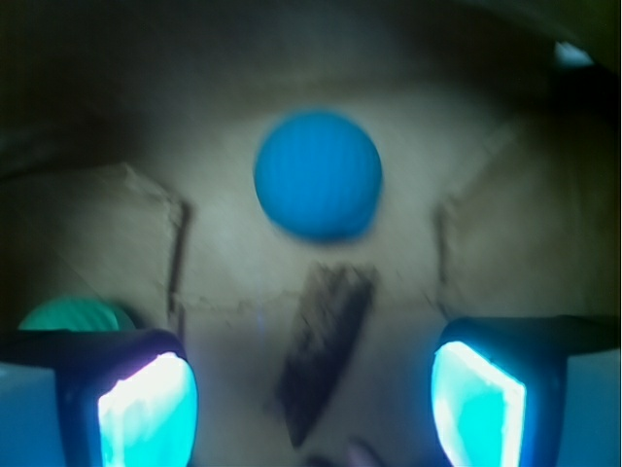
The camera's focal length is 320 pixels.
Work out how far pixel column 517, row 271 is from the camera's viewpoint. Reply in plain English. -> Measured from the camera, pixel column 517, row 271 is 0.113 meters away.
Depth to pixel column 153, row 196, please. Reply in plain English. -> In camera coordinates, pixel column 153, row 196 has a depth of 0.122 meters.
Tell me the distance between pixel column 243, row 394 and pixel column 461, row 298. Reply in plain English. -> Measured point to point, pixel column 243, row 394 and pixel column 461, row 298 are 0.089 meters apart.
